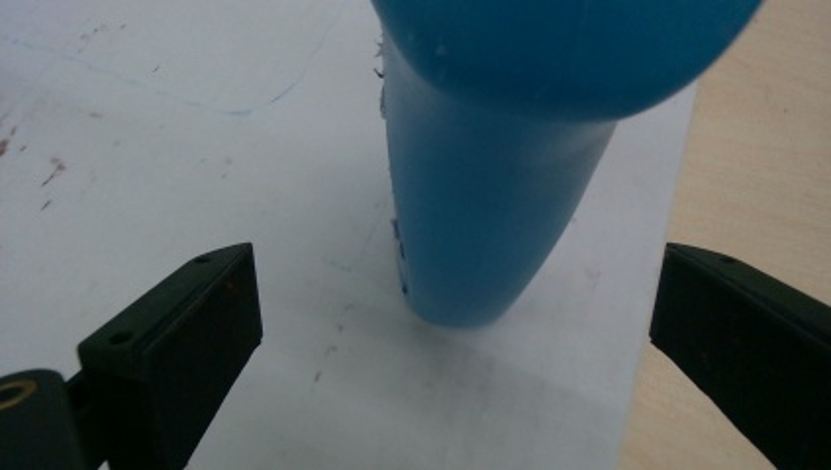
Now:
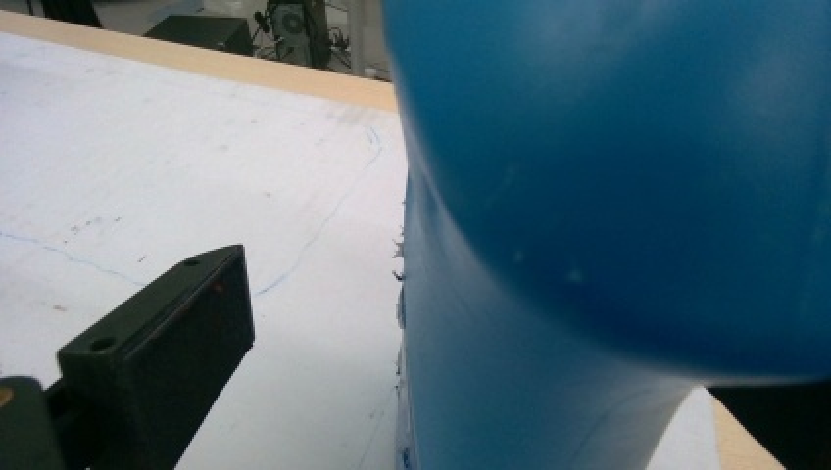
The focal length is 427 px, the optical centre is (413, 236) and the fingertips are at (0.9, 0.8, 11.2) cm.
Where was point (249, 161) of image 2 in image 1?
out of view
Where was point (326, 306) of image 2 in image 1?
[333, 112]
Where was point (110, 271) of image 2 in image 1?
[130, 80]
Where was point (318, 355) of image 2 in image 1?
[328, 156]
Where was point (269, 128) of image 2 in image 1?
out of view
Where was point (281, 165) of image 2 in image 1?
out of view
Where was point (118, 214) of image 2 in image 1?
[122, 20]
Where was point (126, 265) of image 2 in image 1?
[143, 74]
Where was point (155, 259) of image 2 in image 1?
[170, 68]
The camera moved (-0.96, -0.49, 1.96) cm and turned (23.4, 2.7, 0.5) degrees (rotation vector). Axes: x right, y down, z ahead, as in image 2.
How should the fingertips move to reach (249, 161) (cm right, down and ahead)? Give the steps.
Same point in image 1: out of view, so can't triangulate
Depth by eye ≈ 28.7 cm
Right of the camera = (x - centre x) × depth / focal length = (249 - 413) × 28.7 / 427 = -11.0 cm
Down from the camera = (y - centre y) × depth / focal length = (161 - 236) × 28.7 / 427 = -5.0 cm
From the fingertips = (right, down, depth) - fingertips = (-11.0, -5.0, 28.7) - (0.9, 0.8, 11.2) = (-11.9, -5.8, 17.5) cm
Between the fingers? no
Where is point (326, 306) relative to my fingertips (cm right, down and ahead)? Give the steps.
Same point in image 1: (333, 112)
Lens distortion: small
Without the rotation = (333, 112) rotated by (-23.4, -2.7, -0.5) degrees = (314, 290)
Disparity in y = 290 - 306 = -16 px
Pixels from centre = 290 - 236 = 54 px
Depth = (focal length × move down - pixels from centre × move ahead) / disparity = (427 × (-0.49) - 54 × 1.96) / (-16) = (-209.23 - 105.84) / (-16) = -315.07 / (-16) = 19.7 cm
Right of the camera = (x - centre x) × depth / focal length = (326 - 413) × 19.7 / 427 = -4.0 cm
Down from the camera = (y - centre y) × depth / focal length = (306 - 236) × 19.7 / 427 = 3.2 cm
From the fingertips = (right, down, depth) - fingertips = (-4.0, 3.2, 19.7) - (0.9, 0.8, 11.2) = (-4.9, 2.4, 8.5) cm
Between the fingers? no
